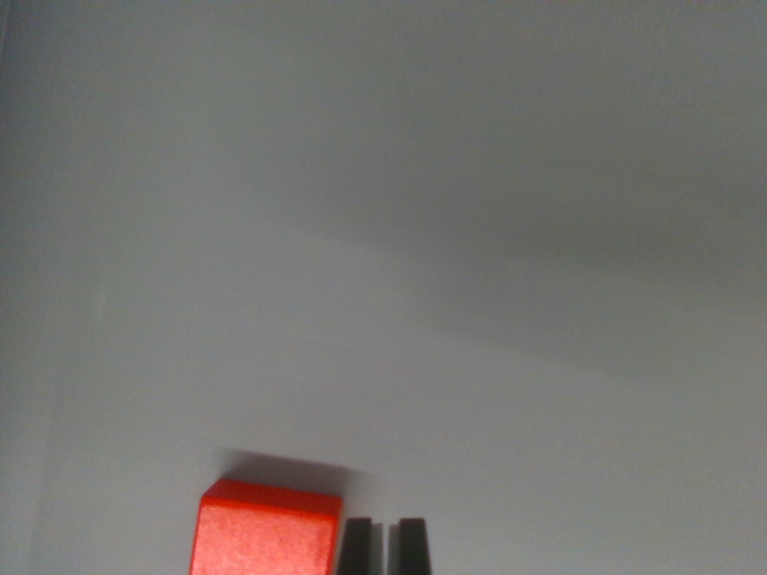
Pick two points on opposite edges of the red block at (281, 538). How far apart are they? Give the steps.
Real size ≈ 4.4 cm
Edge pixels: (196, 525), (334, 546)
Size in the image = √((334 - 196)² + (546 - 525)²) = 140 px
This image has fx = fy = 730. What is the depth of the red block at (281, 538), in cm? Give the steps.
Depth = focal length · real size / size in the image = 730 · 4.4 / 140 = 22.9 cm
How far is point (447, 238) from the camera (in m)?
0.250
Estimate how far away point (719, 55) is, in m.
0.246
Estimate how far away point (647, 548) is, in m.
0.251
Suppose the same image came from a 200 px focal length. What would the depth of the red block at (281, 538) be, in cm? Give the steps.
Depth = focal length · real size / size in the image = 200 · 4.4 / 140 = 6.3 cm
